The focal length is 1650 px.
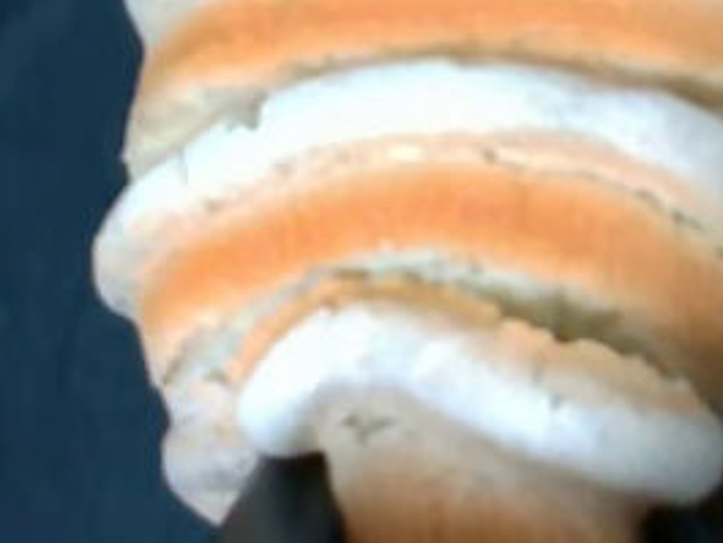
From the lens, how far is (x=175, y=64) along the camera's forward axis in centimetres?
12.2

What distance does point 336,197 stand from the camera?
0.11 m

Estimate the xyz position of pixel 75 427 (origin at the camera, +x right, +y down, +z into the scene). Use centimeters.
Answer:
(-5.5, 2.9, 32.2)

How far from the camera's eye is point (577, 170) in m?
0.10

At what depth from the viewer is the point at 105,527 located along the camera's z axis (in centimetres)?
31.8

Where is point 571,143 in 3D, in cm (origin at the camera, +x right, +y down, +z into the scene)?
(1.3, -0.8, 10.3)

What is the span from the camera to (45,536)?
1.048 feet

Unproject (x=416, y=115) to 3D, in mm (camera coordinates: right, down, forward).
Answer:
(3, -10, 105)

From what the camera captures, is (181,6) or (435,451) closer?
(435,451)

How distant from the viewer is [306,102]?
109 millimetres

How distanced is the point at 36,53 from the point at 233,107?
224 millimetres

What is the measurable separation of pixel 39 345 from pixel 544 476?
23.9 centimetres

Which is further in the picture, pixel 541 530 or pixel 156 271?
pixel 156 271

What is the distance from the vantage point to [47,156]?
330 millimetres

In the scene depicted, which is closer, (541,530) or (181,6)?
(541,530)

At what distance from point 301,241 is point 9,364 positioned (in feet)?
0.74

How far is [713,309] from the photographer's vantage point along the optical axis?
10.5 cm

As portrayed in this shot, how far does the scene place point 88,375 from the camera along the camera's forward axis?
0.32 meters
